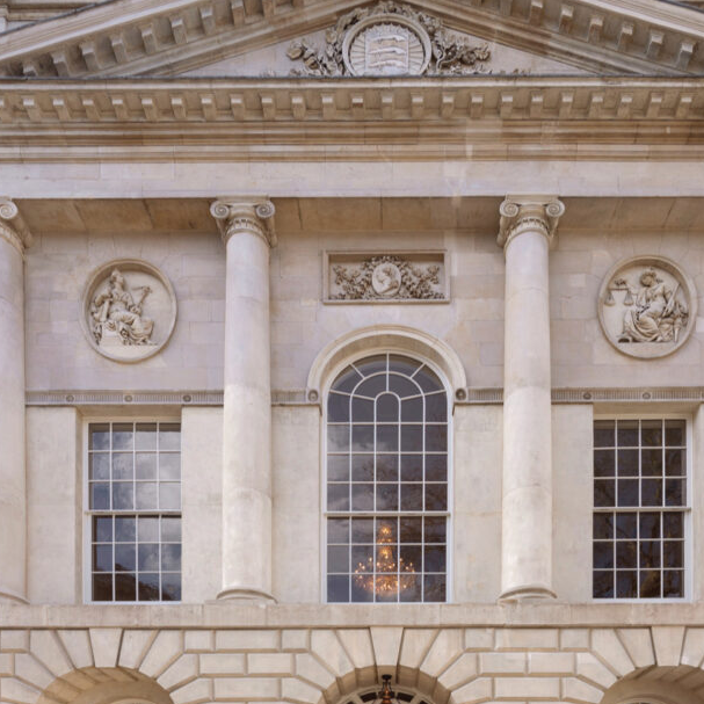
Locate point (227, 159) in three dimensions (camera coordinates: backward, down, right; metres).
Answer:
(-20.22, -2.98, -1.92)

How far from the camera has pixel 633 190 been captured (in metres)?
19.9

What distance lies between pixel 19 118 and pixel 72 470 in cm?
546

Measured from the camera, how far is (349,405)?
67.3ft

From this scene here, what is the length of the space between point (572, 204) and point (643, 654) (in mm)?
6944

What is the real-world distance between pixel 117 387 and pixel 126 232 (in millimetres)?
2562

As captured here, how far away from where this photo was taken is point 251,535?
18.9 metres

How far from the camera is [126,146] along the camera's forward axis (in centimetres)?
2024

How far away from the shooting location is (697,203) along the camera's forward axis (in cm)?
1995

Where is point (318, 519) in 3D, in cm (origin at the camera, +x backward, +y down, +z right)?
(-1974, 259, -52)

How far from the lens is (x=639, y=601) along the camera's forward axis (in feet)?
62.7

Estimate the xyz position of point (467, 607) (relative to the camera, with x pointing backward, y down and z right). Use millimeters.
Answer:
(-18653, 3757, 1709)

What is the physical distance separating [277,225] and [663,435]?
700 cm

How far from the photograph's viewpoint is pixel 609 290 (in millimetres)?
20495

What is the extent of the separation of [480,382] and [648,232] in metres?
3.69

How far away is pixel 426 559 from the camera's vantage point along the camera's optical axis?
19.8m

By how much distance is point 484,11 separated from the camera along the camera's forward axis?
20363mm

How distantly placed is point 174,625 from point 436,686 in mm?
4019
